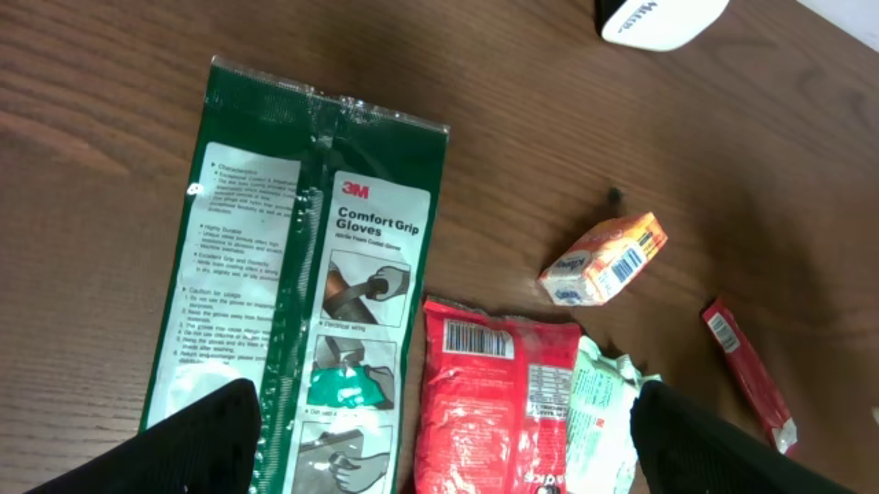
1. Which image half, left or right, should the arm drop a lid in so it shares a side with the red stick packet at 749,378?
Right
2. Which way should the wrist shift in the image, left or right, to go from hovering above the red stick packet at 749,378 to hovering above the green glove pack?
Left
3. To avoid crossing, the arm entering from the image's left edge should take which object, the green glove pack or the pale packet at 598,413?
The green glove pack
4. A robot must accept the correct claim about distance to the camera. Which does it accept: the red stick packet at 749,378 is nearer or the green glove pack is nearer?
The green glove pack is nearer
5. Is more or less of the pale packet at 598,413 found on the photo's left half than on its right half?
Less
